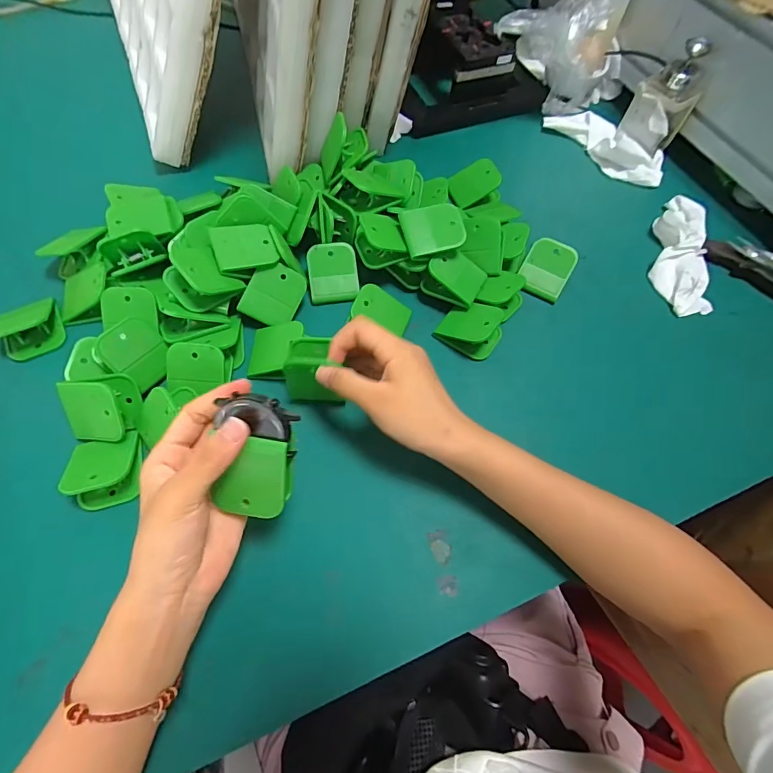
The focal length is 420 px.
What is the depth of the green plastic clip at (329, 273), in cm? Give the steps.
Edge pixels: (333, 242), (333, 303)
True size: about 5.9 cm
Size in the image = 303 - 242 = 61 px
Distance = focal length * true size / size in the image = 420 * 5.9 / 61 = 40.6 cm
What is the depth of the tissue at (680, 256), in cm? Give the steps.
Edge pixels: (677, 195), (686, 317)
True size: about 13.2 cm
Size in the image = sqrt((686 - 677)^2 + (317 - 195)^2) = 122 px
Distance = focal length * true size / size in the image = 420 * 13.2 / 122 = 45.4 cm
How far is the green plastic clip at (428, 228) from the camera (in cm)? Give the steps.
Edge pixels: (403, 237), (463, 221)
True size: about 5.8 cm
Size in the image = sqrt((463 - 403)^2 + (237 - 221)^2) = 62 px
Distance = focal length * true size / size in the image = 420 * 5.8 / 62 = 39.3 cm
